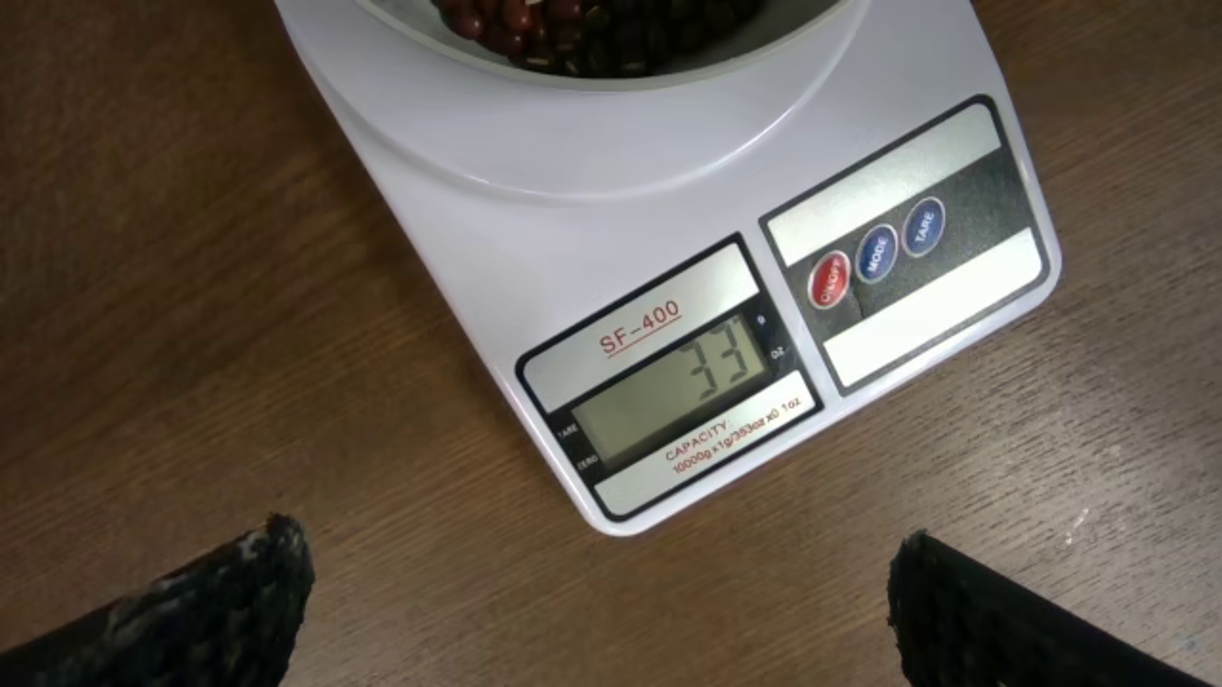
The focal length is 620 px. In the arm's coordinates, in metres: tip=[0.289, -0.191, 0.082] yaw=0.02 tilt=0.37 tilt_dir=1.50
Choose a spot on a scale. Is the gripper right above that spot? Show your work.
Scale: at (722, 237)
Going straight down, the gripper lands at: (599, 446)
Gap right in the picture ≈ 0.031 m
Gap up in the picture ≈ 0.056 m
Picture right, in the arm's axes = (cos(yaw), sin(yaw)) = (cos(0.02), sin(0.02)) = (1.000, 0.020)
Picture up, in the arm's axes = (-sin(yaw), cos(yaw)) = (-0.020, 1.000)
Move = gap right * picture right + gap up * picture up = 0.031 * (1.000, 0.020) + 0.056 * (-0.020, 1.000) = (0.030, 0.057) m
Target = tip + move = (0.289, -0.191) + (0.030, 0.057) = (0.319, -0.134) m
Distance to move = sqrt(0.030^2 + 0.057^2) = 0.064 m
Lined up (within 0.02 m)? 0.064 >= 0.02, so no
